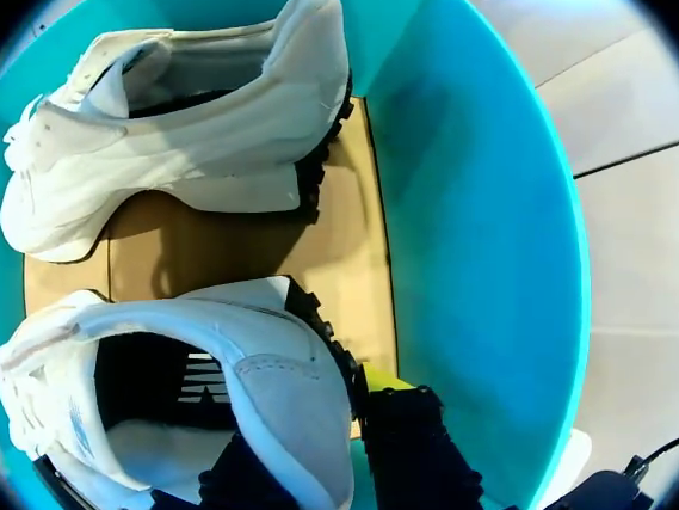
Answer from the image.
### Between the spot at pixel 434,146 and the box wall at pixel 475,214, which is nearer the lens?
box wall at pixel 475,214

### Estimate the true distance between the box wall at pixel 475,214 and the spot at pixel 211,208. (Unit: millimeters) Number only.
147

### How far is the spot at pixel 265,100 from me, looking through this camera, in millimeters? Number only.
76

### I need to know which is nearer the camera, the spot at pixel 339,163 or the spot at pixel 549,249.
spot at pixel 549,249

